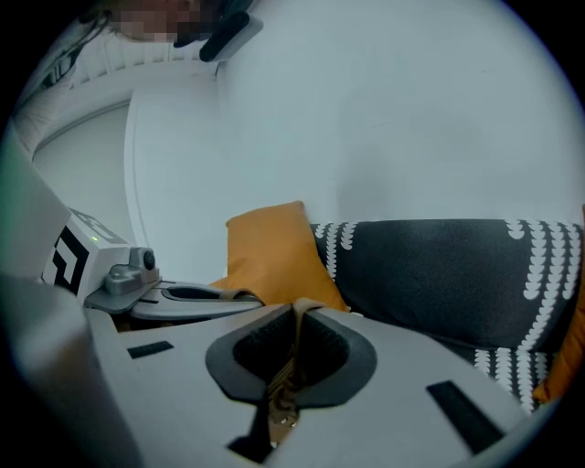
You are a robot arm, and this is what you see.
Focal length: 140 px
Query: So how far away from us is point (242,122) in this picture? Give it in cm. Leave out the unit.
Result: 92.2
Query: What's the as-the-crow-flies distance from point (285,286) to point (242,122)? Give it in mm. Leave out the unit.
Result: 1274
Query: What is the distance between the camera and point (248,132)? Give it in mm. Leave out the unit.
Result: 902
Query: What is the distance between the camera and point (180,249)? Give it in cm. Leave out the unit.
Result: 97.8
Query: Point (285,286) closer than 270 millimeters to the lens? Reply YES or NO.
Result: NO
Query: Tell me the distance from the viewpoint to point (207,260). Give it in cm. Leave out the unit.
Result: 111.6
